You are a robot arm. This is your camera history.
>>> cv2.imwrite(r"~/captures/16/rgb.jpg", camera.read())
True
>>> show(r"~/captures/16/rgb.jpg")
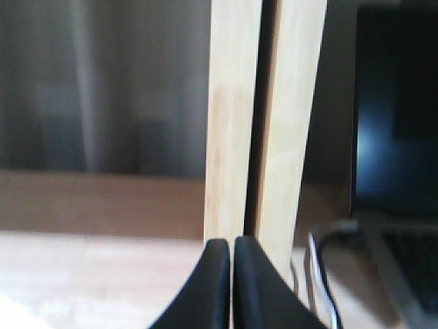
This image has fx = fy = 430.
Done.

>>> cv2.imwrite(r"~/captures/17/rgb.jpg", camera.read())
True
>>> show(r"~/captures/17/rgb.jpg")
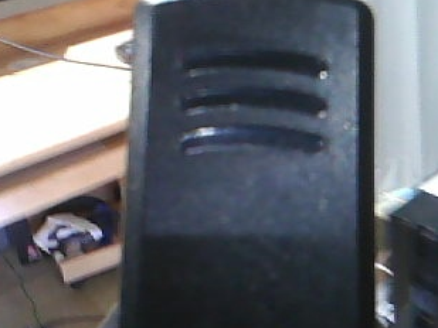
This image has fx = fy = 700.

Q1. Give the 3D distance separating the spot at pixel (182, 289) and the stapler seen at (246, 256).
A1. 10 mm.

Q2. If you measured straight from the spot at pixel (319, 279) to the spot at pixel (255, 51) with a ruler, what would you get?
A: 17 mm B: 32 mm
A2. B

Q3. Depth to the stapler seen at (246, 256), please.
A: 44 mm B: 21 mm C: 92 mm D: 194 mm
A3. C

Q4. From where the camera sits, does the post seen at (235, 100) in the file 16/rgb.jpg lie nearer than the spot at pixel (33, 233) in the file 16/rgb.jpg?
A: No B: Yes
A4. B

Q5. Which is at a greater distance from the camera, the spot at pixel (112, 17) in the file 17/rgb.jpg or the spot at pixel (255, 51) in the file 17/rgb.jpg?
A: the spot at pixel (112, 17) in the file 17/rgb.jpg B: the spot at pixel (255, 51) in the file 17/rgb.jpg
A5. A

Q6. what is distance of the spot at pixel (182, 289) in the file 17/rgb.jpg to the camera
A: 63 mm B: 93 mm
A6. B

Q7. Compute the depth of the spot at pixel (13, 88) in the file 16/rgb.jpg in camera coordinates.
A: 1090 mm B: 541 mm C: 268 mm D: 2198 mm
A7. B

